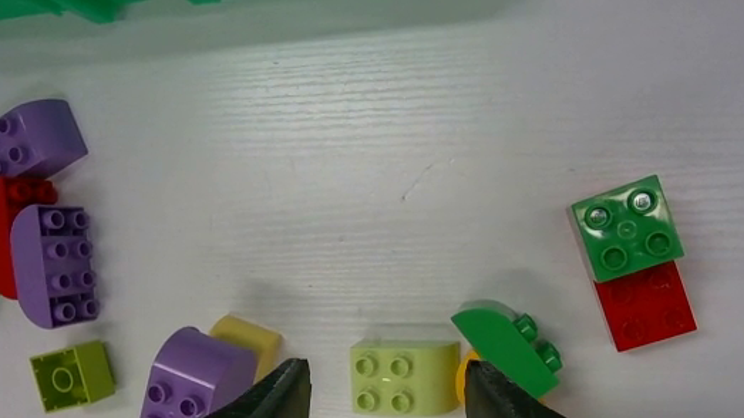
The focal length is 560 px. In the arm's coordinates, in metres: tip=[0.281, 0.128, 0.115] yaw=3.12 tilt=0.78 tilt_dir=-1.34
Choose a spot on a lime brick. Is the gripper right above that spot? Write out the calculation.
Lime brick: at (400, 377)
Spot straight below the gripper: (448, 312)
Error right in the image ≈ -0.018 m
Error up in the image ≈ -0.026 m
Image right, in the arm's axes = (cos(yaw), sin(yaw)) = (cos(3.12), sin(3.12)) = (-1.000, 0.022)
Image up, in the arm's axes = (-sin(yaw), cos(yaw)) = (-0.022, -1.000)
Move = error right × image right + error up × image up = -0.018 × (-1.000, 0.022) + (-0.026) × (-0.022, -1.000) = (0.019, 0.026) m
Target = tip + move = (0.281, 0.128) + (0.019, 0.026) = (0.300, 0.154) m
Distance to move = √(0.019² + 0.026²) = 0.032 m
Lined up (within 0.02 m)? 0.032 ≥ 0.02, so no
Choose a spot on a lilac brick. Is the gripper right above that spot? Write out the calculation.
Lilac brick: at (50, 242)
Spot straight below the gripper: (448, 312)
Error right in the image ≈ -0.198 m
Error up in the image ≈ 0.034 m
Image right, in the arm's axes = (cos(yaw), sin(yaw)) = (cos(3.12), sin(3.12)) = (-1.000, 0.022)
Image up, in the arm's axes = (-sin(yaw), cos(yaw)) = (-0.022, -1.000)
Move = error right × image right + error up × image up = -0.198 × (-1.000, 0.022) + 0.034 × (-0.022, -1.000) = (0.197, -0.038) m
Target = tip + move = (0.281, 0.128) + (0.197, -0.038) = (0.478, 0.090) m
Distance to move = √(0.197² + (-0.038)²) = 0.201 m
Lined up (within 0.02 m)? 0.201 ≥ 0.02, so no
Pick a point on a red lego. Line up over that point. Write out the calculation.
Red lego: at (647, 310)
Spot straight below the gripper: (448, 312)
Error right in the image ≈ 0.082 m
Error up in the image ≈ 0.006 m
Image right, in the arm's axes = (cos(yaw), sin(yaw)) = (cos(3.12), sin(3.12)) = (-1.000, 0.022)
Image up, in the arm's axes = (-sin(yaw), cos(yaw)) = (-0.022, -1.000)
Move = error right × image right + error up × image up = 0.082 × (-1.000, 0.022) + 0.006 × (-0.022, -1.000) = (-0.082, -0.004) m
Target = tip + move = (0.281, 0.128) + (-0.082, -0.004) = (0.199, 0.124) m
Distance to move = √((-0.082)² + (-0.004)²) = 0.082 m
Lined up to begin with (within 0.02 m)? 0.082 ≥ 0.02, so no
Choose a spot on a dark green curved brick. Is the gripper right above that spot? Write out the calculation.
Dark green curved brick: at (625, 225)
Spot straight below the gripper: (448, 312)
Error right in the image ≈ 0.069 m
Error up in the image ≈ 0.040 m
Image right, in the arm's axes = (cos(yaw), sin(yaw)) = (cos(3.12), sin(3.12)) = (-1.000, 0.022)
Image up, in the arm's axes = (-sin(yaw), cos(yaw)) = (-0.022, -1.000)
Move = error right × image right + error up × image up = 0.069 × (-1.000, 0.022) + 0.040 × (-0.022, -1.000) = (-0.070, -0.038) m
Target = tip + move = (0.281, 0.128) + (-0.070, -0.038) = (0.211, 0.090) m
Distance to move = √((-0.070)² + (-0.038)²) = 0.080 m
Lined up (within 0.02 m)? 0.080 ≥ 0.02, so no
